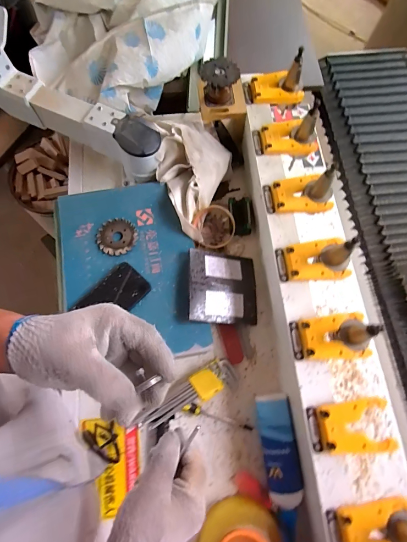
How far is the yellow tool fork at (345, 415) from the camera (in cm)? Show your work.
Edges: (313, 443), (398, 444)
Physical span across the line of sight ≈ 12.0 cm
Span in pixels = √((398 − 313)² + (444 − 443)²) = 85 px
Focal length ≈ 310 px
Distance = focal length × physical span ÷ span in pixels = 310 × 12.0 ÷ 85 = 43.8 cm
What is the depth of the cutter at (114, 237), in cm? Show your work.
Edges: (95, 236), (137, 236)
Physical span across the line of sight ≈ 8.1 cm
Span in pixels = 137 − 95 = 42 px
Distance = focal length × physical span ÷ span in pixels = 310 × 8.1 ÷ 42 = 59.8 cm
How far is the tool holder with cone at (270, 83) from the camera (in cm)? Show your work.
Edges: (245, 96), (303, 59)
Physical span across the line of sight ≈ 13.6 cm
Span in pixels = √((303 − 245)² + (96 − 59)²) = 69 px
Distance = focal length × physical span ÷ span in pixels = 310 × 13.6 ÷ 69 = 61.1 cm
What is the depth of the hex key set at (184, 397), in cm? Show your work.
Edges: (138, 426), (230, 365)
Physical span across the line of sight ≈ 19.0 cm
Span in pixels = √((230 − 138)² + (426 − 365)²) = 110 px
Distance = focal length × physical span ÷ span in pixels = 310 × 19.0 ÷ 110 = 53.5 cm
